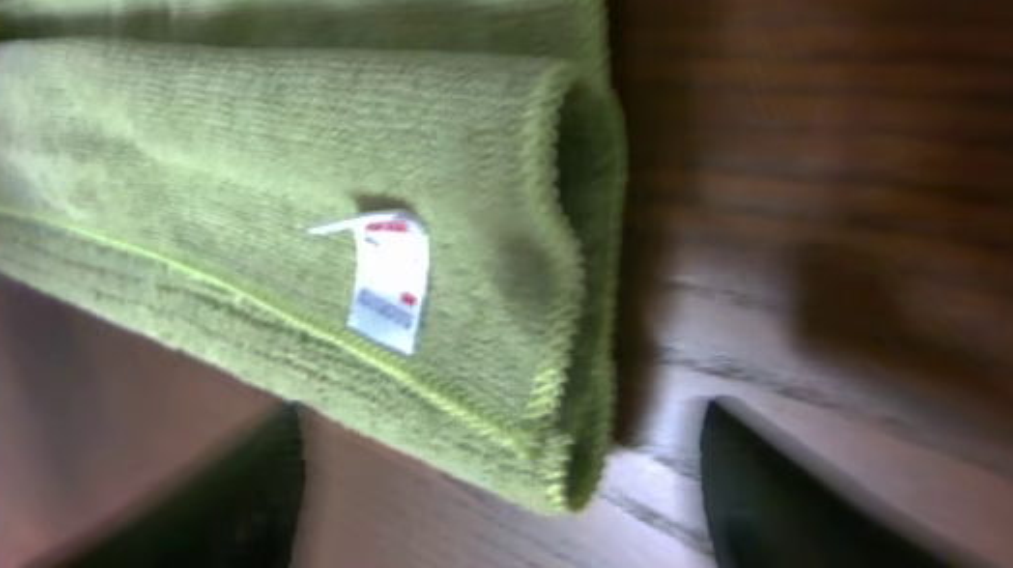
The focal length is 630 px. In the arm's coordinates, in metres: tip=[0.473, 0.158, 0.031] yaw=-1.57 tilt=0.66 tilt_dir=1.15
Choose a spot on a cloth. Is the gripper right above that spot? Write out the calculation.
Cloth: pixel (200, 101)
Going straight down, the gripper lands at: (579, 382)
Error right in the picture: about -0.094 m
Error up in the picture: about 0.051 m
Picture right, in the arm's axes = (cos(yaw), sin(yaw)) = (cos(-1.57), sin(-1.57)) = (0.001, -1.000)
Picture up, in the arm's axes = (-sin(yaw), cos(yaw)) = (1.000, 0.001)
Move = error right * picture right + error up * picture up = -0.094 * (0.001, -1.000) + 0.051 * (1.000, 0.001) = (0.051, 0.094) m
Goal = tip + move = (0.473, 0.158) + (0.051, 0.094) = (0.524, 0.252) m
Distance to move = sqrt(0.051^2 + 0.094^2) = 0.107 m
Lined up (within 0.02 m)? 0.107 >= 0.02, so no
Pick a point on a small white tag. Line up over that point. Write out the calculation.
Small white tag: pixel (389, 232)
Going straight down, the gripper lands at: (579, 382)
Error right in the picture: about -0.042 m
Error up in the picture: about 0.024 m
Picture right, in the arm's axes = (cos(yaw), sin(yaw)) = (cos(-1.57), sin(-1.57)) = (0.001, -1.000)
Picture up, in the arm's axes = (-sin(yaw), cos(yaw)) = (1.000, 0.001)
Move = error right * picture right + error up * picture up = -0.042 * (0.001, -1.000) + 0.024 * (1.000, 0.001) = (0.024, 0.042) m
Goal = tip + move = (0.473, 0.158) + (0.024, 0.042) = (0.497, 0.200) m
Distance to move = sqrt(0.024^2 + 0.042^2) = 0.048 m
Lined up before moving (within 0.02 m)? 0.048 >= 0.02, so no
